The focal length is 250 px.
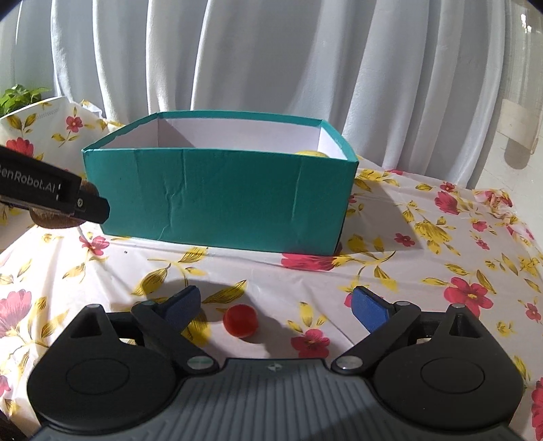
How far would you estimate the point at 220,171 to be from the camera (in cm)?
21.4

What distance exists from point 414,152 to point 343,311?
0.491m

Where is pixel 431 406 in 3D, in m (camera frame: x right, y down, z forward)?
(0.033, 0.037, 0.035)

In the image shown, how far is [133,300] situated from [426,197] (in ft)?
1.663

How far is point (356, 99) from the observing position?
47.5 cm

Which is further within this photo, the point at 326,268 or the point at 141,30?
the point at 141,30

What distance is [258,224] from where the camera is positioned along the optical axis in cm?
24.9

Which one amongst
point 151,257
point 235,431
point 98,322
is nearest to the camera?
point 235,431

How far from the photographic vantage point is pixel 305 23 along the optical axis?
1.273ft

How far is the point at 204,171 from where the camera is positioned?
0.705 feet

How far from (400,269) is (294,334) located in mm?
152

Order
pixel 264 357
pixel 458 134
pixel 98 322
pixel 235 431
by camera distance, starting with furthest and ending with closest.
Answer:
pixel 458 134
pixel 264 357
pixel 98 322
pixel 235 431

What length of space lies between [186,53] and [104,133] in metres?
0.244

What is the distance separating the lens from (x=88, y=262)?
0.718ft

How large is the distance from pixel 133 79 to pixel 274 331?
24.67 inches

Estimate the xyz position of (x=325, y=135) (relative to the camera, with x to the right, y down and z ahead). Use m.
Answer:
(0.076, -0.138, 0.354)

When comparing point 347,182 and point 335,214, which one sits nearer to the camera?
point 347,182

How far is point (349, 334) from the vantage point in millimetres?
191

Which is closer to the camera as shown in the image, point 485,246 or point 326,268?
point 326,268

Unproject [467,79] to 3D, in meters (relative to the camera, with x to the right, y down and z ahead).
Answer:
(0.473, -0.365, 0.401)

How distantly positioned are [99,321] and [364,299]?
11.6 centimetres

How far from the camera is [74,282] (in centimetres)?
19.5

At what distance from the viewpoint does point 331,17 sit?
1.207ft
